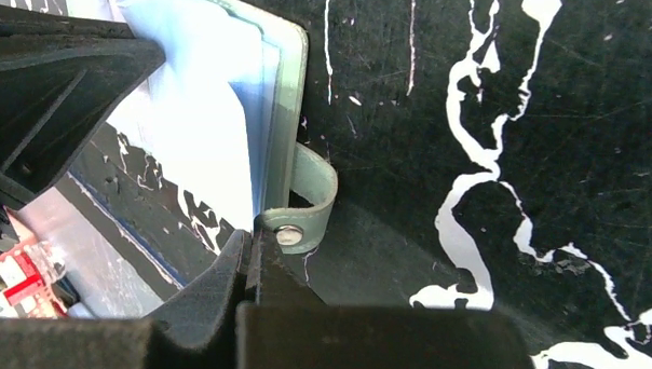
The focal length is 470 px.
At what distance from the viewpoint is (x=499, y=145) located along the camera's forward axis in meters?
0.120

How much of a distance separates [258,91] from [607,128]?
0.105 m

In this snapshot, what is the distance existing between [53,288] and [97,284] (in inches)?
8.83

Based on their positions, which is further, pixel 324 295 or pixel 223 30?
pixel 324 295

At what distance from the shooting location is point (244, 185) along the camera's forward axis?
0.189 meters

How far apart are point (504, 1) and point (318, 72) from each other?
60 millimetres

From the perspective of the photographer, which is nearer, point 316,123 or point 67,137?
point 316,123

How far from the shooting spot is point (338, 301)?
199 mm

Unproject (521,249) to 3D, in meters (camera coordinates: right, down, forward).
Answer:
(0.051, 0.017, 0.129)

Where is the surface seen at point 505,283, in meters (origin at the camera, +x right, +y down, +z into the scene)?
(0.050, 0.028, 0.138)

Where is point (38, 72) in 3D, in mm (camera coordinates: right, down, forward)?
(-101, -39, 153)

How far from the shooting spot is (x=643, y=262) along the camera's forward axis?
0.362ft

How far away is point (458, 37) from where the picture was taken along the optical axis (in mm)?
114

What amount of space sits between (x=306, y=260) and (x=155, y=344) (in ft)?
0.542

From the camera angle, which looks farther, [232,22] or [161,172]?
[161,172]

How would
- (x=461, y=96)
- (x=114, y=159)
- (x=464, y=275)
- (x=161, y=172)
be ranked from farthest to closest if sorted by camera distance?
(x=114, y=159) > (x=161, y=172) > (x=464, y=275) > (x=461, y=96)

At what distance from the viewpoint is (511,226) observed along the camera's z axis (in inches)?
5.04

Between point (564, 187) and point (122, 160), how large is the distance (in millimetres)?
266

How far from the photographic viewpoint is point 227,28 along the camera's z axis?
0.526ft

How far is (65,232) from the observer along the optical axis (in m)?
0.543

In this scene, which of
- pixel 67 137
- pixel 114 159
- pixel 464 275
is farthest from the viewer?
pixel 114 159

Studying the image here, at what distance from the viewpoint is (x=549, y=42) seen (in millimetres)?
102

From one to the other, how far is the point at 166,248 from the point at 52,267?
447 mm
